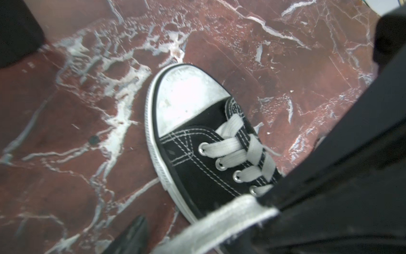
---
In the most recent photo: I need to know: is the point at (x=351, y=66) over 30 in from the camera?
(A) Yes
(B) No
(B) No
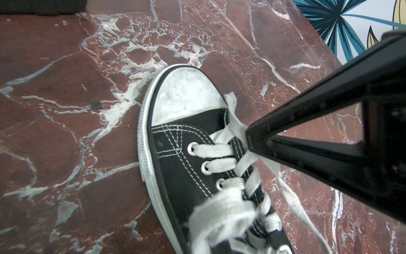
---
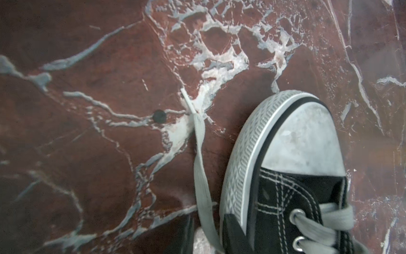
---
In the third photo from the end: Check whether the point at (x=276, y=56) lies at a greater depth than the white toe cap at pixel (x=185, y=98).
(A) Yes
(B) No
(A) Yes
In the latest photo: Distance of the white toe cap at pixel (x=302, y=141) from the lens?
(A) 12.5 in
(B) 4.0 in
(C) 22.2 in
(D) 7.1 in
(B) 4.0 in
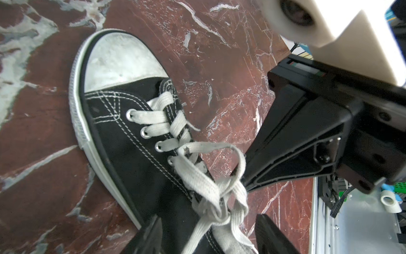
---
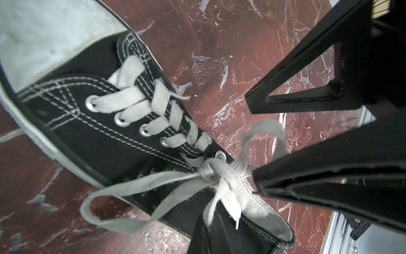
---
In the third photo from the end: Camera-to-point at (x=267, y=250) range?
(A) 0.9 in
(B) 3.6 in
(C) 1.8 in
(B) 3.6 in
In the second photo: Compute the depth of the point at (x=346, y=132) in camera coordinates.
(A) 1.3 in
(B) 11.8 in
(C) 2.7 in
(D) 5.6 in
(B) 11.8 in
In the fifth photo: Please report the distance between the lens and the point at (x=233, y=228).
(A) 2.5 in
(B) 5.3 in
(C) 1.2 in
(B) 5.3 in
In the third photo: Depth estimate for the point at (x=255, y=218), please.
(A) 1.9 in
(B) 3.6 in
(B) 3.6 in
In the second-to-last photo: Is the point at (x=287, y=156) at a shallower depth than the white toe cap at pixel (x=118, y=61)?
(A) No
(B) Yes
(B) Yes
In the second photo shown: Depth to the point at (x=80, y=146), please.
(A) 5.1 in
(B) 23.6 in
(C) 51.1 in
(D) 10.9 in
(A) 5.1 in
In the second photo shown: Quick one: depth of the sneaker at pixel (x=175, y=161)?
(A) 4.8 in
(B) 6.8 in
(A) 4.8 in
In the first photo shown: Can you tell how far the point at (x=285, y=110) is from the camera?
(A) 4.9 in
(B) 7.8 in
(B) 7.8 in
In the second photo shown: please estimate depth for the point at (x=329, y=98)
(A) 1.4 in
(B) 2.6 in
(B) 2.6 in
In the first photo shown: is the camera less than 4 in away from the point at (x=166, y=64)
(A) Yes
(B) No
(B) No
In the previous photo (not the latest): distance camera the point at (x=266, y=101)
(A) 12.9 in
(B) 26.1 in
(A) 12.9 in
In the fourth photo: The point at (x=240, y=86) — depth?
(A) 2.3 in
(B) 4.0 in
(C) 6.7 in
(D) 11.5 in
(D) 11.5 in
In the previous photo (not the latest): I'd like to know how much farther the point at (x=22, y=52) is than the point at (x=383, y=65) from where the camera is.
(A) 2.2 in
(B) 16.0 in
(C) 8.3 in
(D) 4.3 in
(A) 2.2 in
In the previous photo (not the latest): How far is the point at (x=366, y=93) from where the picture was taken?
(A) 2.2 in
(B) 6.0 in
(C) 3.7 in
(C) 3.7 in
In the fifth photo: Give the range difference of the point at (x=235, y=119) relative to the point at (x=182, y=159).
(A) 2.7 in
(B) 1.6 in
(A) 2.7 in
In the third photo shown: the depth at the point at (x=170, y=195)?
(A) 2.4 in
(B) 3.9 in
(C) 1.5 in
(B) 3.9 in
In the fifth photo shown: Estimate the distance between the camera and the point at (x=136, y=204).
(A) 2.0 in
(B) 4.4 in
(B) 4.4 in
